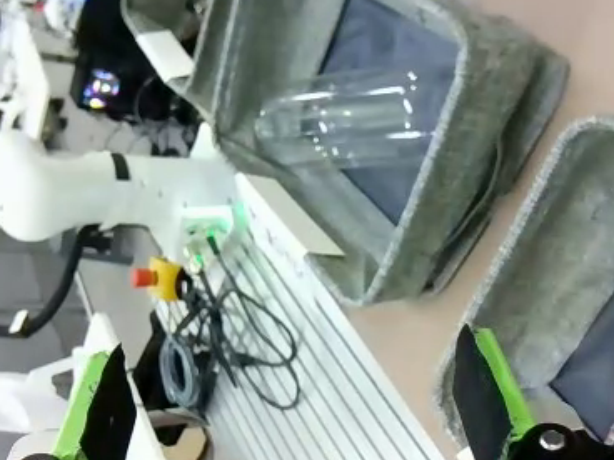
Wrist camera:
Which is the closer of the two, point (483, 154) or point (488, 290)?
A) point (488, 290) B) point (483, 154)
A

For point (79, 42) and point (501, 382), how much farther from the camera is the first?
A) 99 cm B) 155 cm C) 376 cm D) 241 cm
B

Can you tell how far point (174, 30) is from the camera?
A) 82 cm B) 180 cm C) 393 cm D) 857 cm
A

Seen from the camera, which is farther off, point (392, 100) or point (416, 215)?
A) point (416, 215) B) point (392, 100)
B

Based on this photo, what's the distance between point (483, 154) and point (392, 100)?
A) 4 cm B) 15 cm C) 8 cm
B

